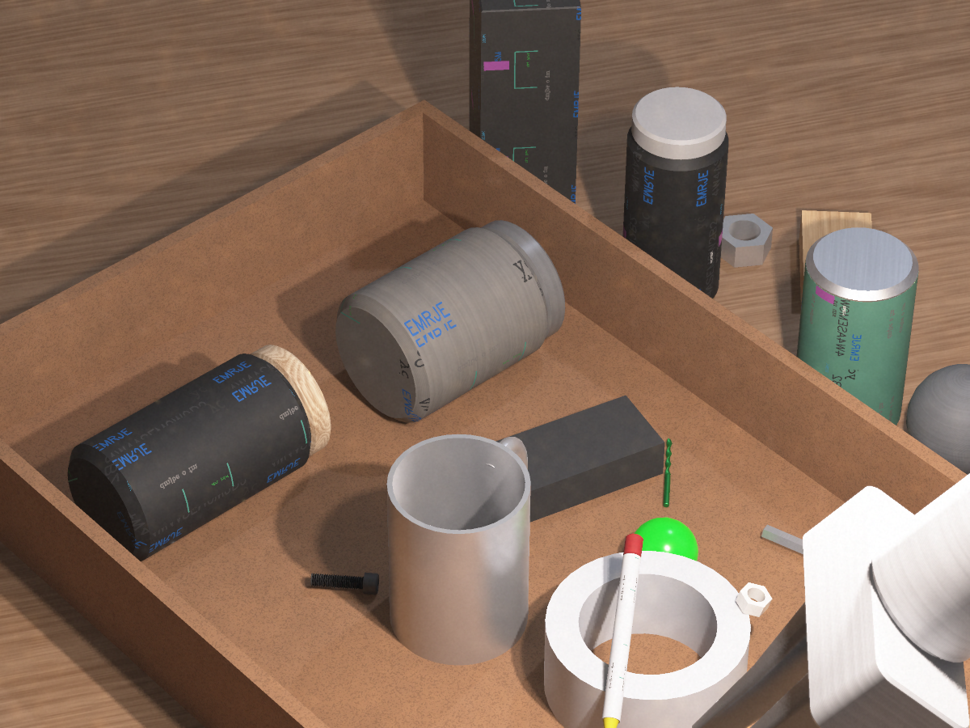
How far back from the lens is pixel (284,247) (m)? A rough figure will do. Number only.
2.0

How far away does the nut at (757,595) sit from the point where this was shot (m)? A rough figure will do. Number only.
1.8

Distance between the bolt at (347,581) and the jar at (449,319) please
Give it in m. A rough figure will do. Number only.
0.2

